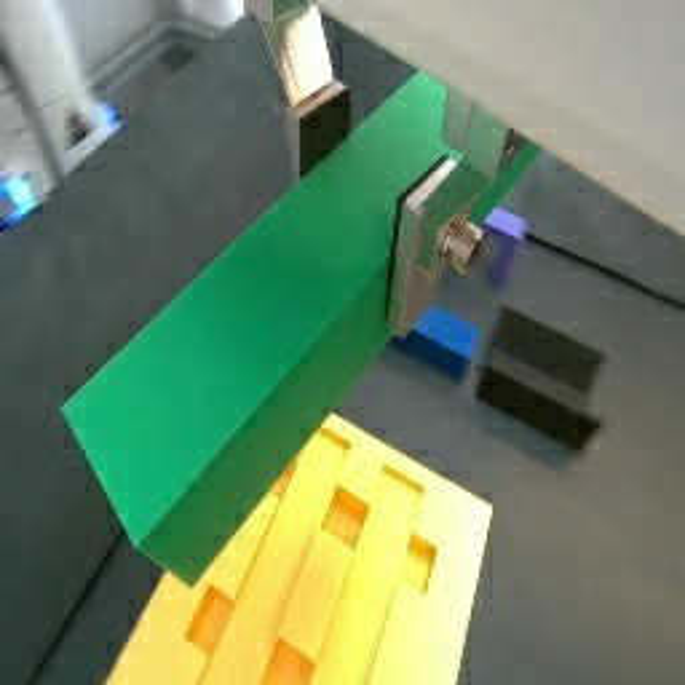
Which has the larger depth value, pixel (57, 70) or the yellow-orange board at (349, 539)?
pixel (57, 70)
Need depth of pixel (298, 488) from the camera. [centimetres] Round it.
approx. 38 cm
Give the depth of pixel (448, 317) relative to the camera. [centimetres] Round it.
approx. 48 cm
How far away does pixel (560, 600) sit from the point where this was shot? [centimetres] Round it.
approx. 38 cm
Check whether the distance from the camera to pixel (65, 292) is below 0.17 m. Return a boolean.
false
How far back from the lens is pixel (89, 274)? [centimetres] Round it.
approx. 39 cm
